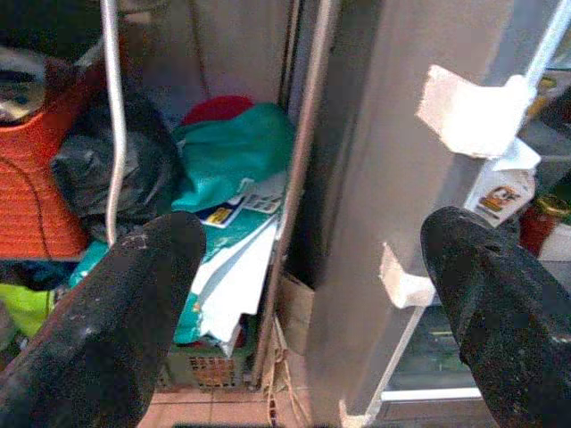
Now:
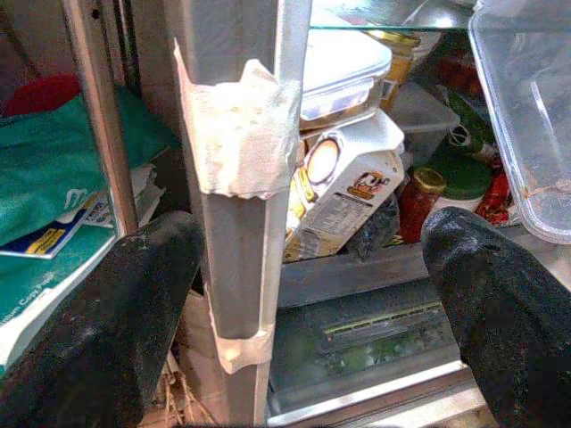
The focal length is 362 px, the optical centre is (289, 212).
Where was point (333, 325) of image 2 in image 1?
[440, 329]
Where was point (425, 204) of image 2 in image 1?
[547, 226]
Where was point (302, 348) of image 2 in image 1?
[411, 342]
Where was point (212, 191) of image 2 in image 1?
[460, 151]
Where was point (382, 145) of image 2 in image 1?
[517, 165]
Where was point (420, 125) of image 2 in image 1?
[548, 155]
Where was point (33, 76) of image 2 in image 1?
[206, 95]
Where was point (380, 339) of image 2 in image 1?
hidden
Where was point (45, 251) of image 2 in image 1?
[220, 222]
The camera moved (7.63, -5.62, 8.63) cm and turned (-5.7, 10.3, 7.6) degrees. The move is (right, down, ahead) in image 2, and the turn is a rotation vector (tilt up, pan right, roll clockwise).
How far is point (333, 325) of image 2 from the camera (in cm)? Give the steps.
Match in image 1: (440, 329)
Lens distortion: small
Corrected for the turn = (440, 329) rotated by (5.7, -10.3, -7.6) degrees = (376, 270)
Disparity in y = 270 - 325 = -55 px
Pixels from centre = 270 - 212 = 58 px
Depth = (focal length * move down - pixels from centre * move ahead) / disparity = (362 * (-5.62) - 58 * 8.63) / (-55) = (-2034.44 - 500.54) / (-55) = -2534.98 / (-55) = 46.1 cm
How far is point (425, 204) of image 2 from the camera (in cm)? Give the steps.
Match in image 1: (547, 226)
Lens distortion: small
Corrected for the turn = (547, 226) rotated by (5.7, -10.3, -7.6) degrees = (458, 163)
Disparity in y = 163 - 204 = -41 px
Pixels from centre = 163 - 212 = -49 px
Depth = (focal length * move down - pixels from centre * move ahead) / disparity = (362 * (-5.62) - (-49) * 8.63) / (-41) = (-2034.44 - (-422.87)) / (-41) = -1611.57 / (-41) = 39.3 cm
